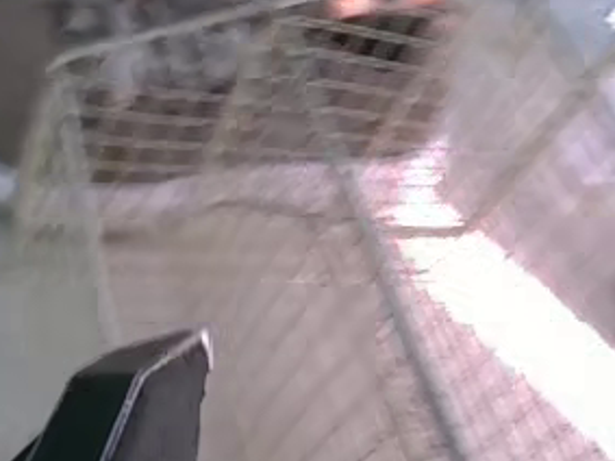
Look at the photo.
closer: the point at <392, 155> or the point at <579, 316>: The point at <392, 155>.
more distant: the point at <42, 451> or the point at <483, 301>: The point at <483, 301>.
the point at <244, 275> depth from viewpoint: 381 millimetres.
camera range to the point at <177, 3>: 381 millimetres.
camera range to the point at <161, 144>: 334 millimetres.
